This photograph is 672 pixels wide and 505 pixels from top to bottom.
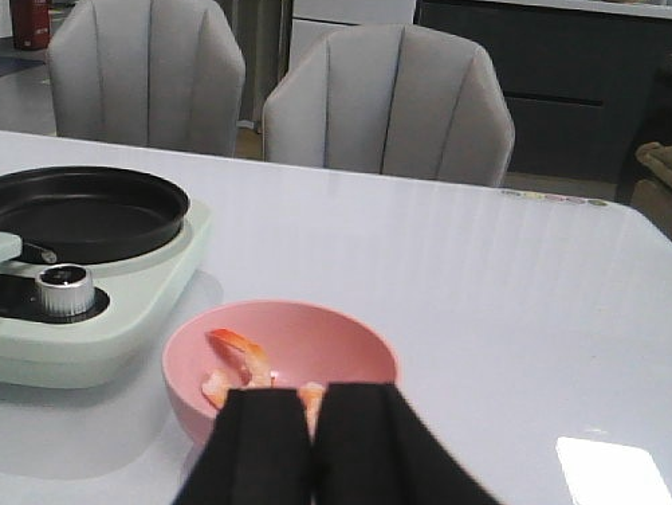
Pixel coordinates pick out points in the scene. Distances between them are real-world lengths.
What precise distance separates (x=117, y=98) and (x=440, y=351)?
1.46 meters

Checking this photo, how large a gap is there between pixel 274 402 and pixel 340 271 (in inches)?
19.94

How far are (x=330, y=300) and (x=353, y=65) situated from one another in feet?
2.85

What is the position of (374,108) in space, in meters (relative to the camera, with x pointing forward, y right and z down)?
(1.343, 0.078, -0.291)

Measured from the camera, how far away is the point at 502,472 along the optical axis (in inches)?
15.43

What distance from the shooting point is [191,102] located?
1748 millimetres

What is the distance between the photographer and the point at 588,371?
1.658 feet

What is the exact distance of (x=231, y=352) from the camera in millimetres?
402

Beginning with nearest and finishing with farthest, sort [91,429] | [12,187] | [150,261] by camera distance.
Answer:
[91,429], [150,261], [12,187]

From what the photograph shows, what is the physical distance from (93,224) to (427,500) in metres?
0.48

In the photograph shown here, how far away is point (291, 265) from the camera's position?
0.61m

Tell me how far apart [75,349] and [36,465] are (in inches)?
2.52

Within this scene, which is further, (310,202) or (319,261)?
(310,202)

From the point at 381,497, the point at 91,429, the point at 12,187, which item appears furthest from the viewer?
the point at 12,187

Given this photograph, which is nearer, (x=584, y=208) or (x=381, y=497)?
(x=381, y=497)

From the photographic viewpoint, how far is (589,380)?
49.4 cm

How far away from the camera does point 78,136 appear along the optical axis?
5.491 ft

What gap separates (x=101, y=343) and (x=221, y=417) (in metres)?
0.29

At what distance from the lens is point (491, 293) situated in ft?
2.00

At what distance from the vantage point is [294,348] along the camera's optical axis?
0.42 meters

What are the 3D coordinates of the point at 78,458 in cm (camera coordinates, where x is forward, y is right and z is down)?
(35.8, -14.2, 11.3)

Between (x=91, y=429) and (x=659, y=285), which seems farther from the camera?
(x=659, y=285)

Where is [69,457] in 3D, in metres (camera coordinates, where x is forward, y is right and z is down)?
(0.358, -0.147, 0.113)
